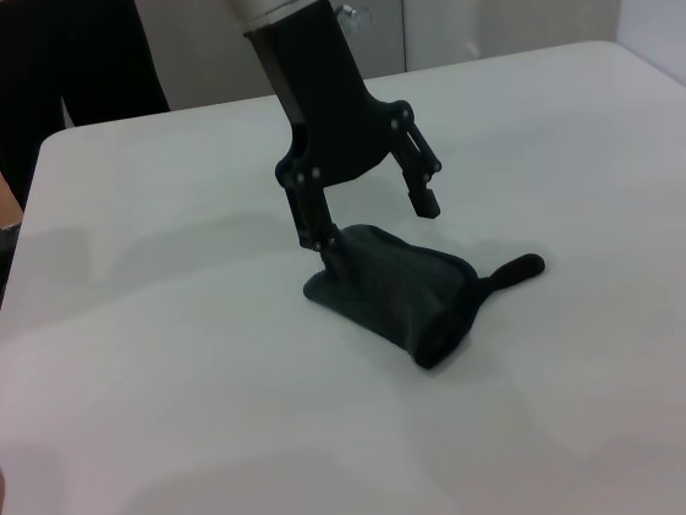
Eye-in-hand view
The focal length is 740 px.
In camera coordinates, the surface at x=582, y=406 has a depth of 39 cm.
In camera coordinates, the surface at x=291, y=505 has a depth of 36 cm.
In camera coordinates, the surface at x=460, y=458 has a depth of 37 cm.
